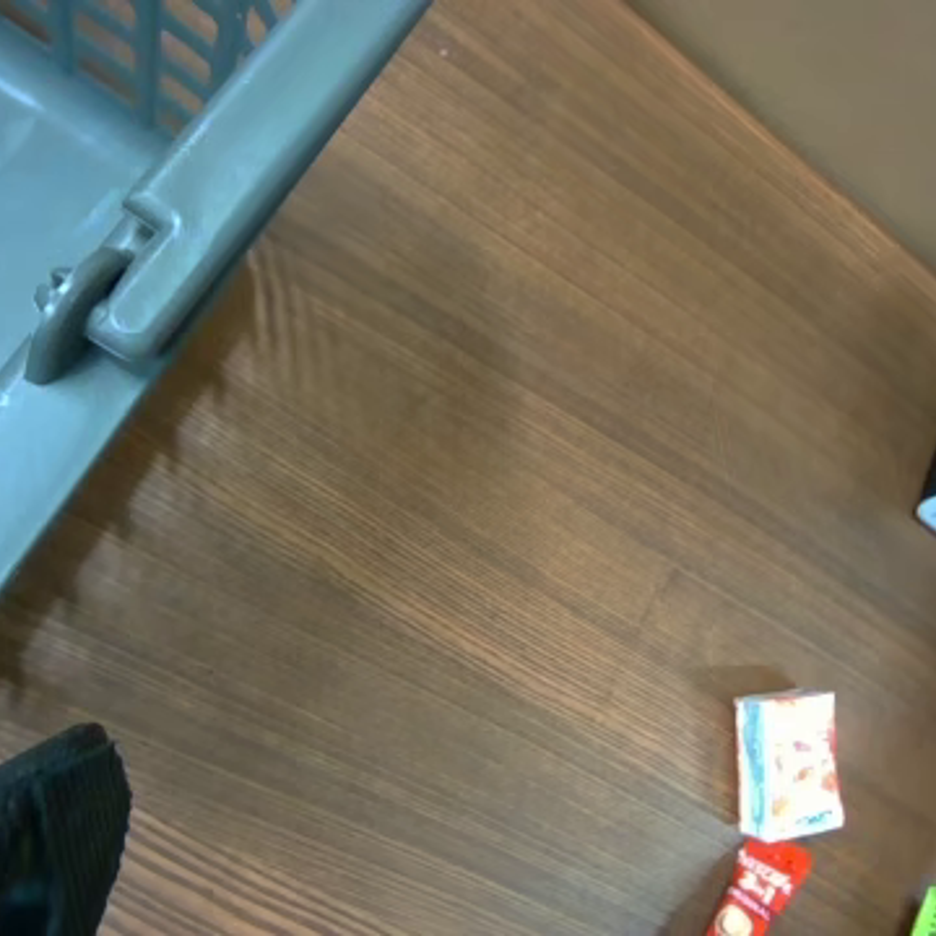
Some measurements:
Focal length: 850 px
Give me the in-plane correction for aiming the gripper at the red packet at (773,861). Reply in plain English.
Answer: The alignment correction needed for the red packet at (773,861) in the end effector's frame is 4.7in to the right and 12.3in down.
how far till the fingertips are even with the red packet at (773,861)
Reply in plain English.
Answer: Projected onto the approach axis, the distance from the fingertips to the red packet at (773,861) comes to 9.5in.
